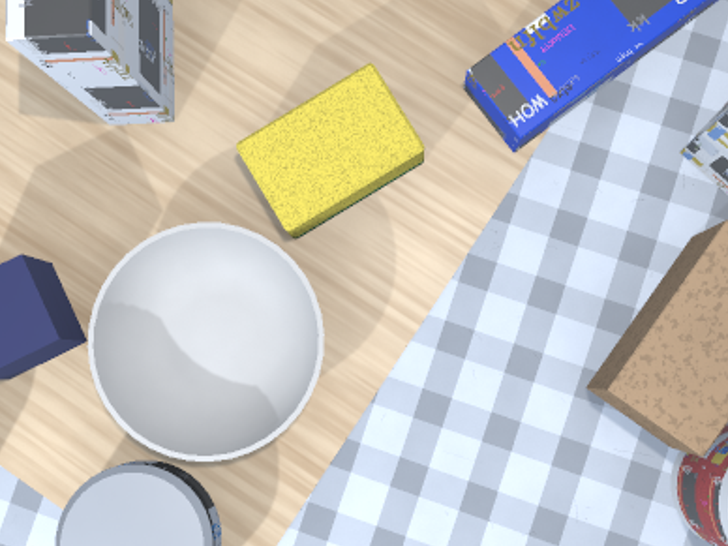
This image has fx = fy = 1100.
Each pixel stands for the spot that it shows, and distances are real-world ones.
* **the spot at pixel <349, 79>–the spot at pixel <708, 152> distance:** 19.4 cm
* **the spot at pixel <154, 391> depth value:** 61.2 cm
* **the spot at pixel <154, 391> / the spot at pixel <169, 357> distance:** 2.1 cm
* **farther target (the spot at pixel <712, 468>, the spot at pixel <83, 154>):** The spot at pixel <83, 154>
